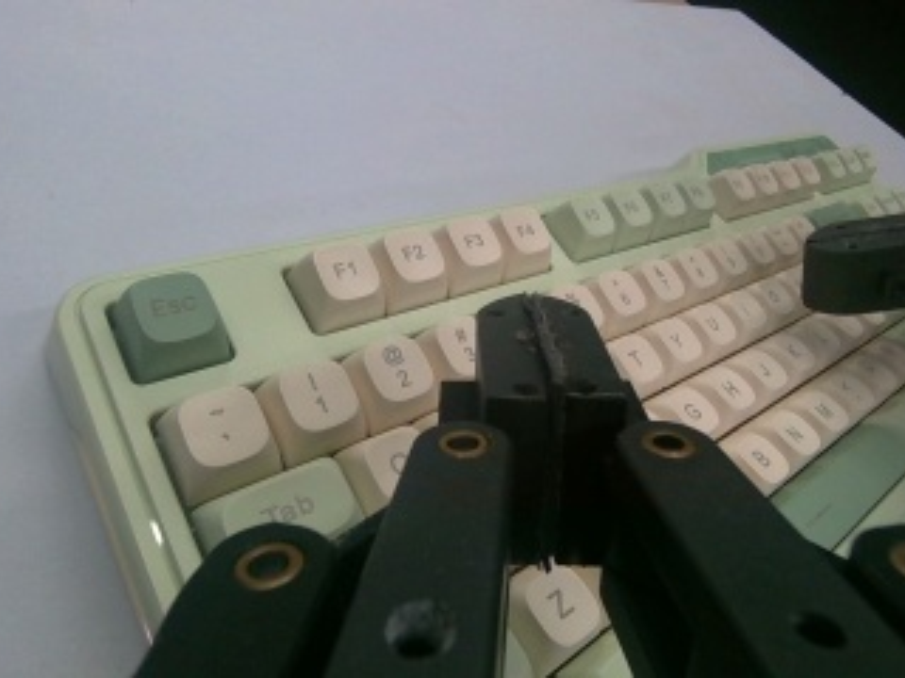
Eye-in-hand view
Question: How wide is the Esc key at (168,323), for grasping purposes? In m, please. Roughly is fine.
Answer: 0.02 metres

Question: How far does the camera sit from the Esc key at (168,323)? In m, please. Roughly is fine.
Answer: 0.12 metres

